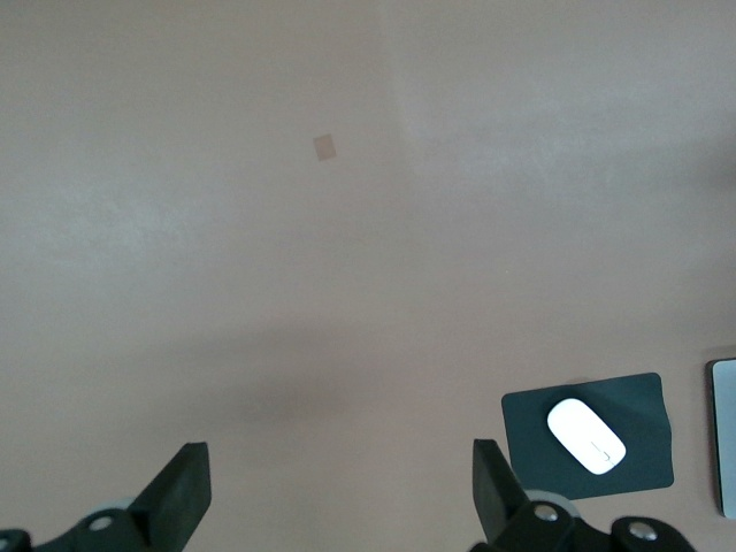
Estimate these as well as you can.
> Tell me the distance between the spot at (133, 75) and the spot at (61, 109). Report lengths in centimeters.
11.0 centimetres.
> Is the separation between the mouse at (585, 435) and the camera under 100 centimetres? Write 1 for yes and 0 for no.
1
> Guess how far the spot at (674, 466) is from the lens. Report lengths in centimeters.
58.6 centimetres.
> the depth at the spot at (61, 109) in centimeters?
58.1 centimetres.
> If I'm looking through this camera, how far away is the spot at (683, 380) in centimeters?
57.1 centimetres.
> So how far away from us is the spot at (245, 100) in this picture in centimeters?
56.5 centimetres.
